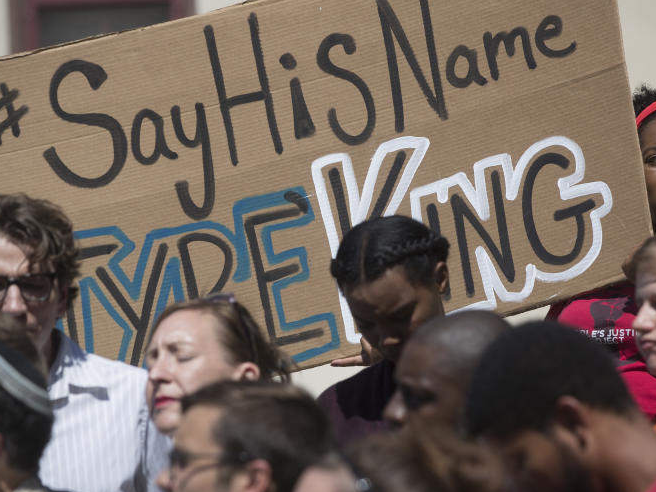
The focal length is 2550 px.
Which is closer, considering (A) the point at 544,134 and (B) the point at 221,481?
(B) the point at 221,481

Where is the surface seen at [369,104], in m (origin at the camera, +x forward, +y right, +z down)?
(7.65, 0.12, -0.42)

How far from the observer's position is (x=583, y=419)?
3875 mm

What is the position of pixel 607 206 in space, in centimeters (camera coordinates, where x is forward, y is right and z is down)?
(734, 80, -11)

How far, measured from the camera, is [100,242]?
7.64 metres

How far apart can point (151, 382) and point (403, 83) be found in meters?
1.95

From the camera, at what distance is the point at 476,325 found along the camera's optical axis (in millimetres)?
5114

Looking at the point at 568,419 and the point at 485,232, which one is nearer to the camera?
the point at 568,419

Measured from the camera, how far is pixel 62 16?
16.3 meters

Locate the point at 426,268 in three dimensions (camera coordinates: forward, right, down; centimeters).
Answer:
(627, 24, 6)

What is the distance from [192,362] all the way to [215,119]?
188cm

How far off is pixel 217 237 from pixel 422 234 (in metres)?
1.37

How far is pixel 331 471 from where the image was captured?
392cm

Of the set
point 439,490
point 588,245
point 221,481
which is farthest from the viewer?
point 588,245

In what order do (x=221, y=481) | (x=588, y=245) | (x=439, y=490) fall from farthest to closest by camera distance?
(x=588, y=245) → (x=221, y=481) → (x=439, y=490)

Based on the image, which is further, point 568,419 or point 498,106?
point 498,106

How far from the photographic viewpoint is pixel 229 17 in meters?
7.77

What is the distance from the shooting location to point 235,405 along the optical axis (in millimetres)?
4611

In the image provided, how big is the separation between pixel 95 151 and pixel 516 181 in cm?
130

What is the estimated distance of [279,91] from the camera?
7744 millimetres

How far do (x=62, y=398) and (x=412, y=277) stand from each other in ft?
3.08

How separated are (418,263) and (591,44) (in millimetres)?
1555

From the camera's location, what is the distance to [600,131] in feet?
24.4
